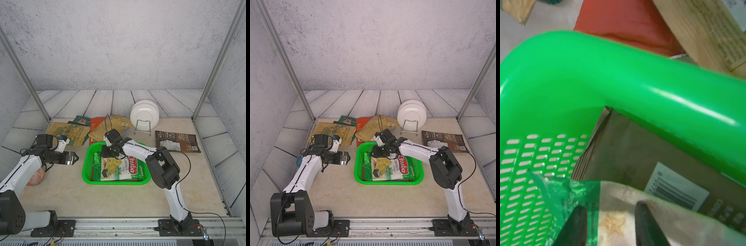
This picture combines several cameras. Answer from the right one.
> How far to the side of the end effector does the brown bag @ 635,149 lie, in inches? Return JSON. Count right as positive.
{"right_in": 0.6}
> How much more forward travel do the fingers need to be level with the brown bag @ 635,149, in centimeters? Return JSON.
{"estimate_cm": 2.5}
